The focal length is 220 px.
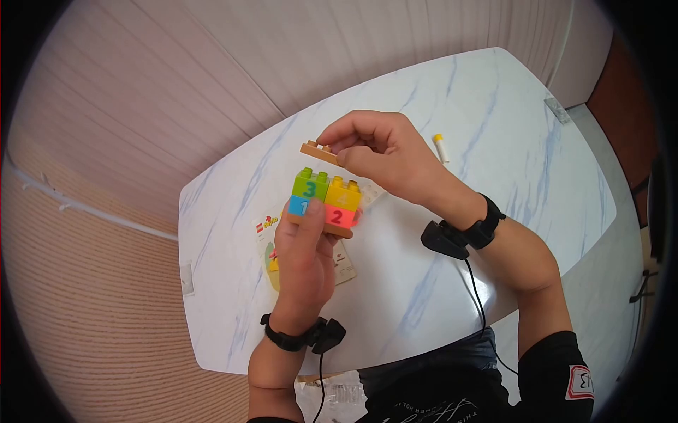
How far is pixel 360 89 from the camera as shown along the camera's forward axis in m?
0.48

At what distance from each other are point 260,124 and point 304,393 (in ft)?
4.40

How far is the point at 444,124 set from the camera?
38.4 cm

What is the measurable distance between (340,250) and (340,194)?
0.20 meters

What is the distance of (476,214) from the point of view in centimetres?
18.1

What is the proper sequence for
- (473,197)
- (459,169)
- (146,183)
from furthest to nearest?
(146,183), (459,169), (473,197)

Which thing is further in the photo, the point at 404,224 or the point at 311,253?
the point at 404,224

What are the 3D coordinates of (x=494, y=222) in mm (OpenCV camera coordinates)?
(169, 14, 181)

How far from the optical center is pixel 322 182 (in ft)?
0.67

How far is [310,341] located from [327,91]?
0.56 metres

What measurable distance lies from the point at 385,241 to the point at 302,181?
216 mm

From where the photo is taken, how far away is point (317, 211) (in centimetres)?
19.4

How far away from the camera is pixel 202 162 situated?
0.64 m

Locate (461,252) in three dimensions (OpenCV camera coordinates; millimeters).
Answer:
(164, 56, 239)

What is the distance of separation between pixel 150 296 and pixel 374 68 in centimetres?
114.5

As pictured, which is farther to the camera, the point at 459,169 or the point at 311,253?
the point at 459,169

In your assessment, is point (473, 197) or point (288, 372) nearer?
point (473, 197)

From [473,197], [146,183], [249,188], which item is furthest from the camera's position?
[146,183]

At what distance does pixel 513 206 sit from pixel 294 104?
56.6cm

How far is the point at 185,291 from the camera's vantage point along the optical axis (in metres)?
0.49

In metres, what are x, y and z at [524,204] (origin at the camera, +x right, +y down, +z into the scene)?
(0.343, -0.007, 0.277)

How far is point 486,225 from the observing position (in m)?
0.18

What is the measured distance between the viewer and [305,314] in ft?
0.73
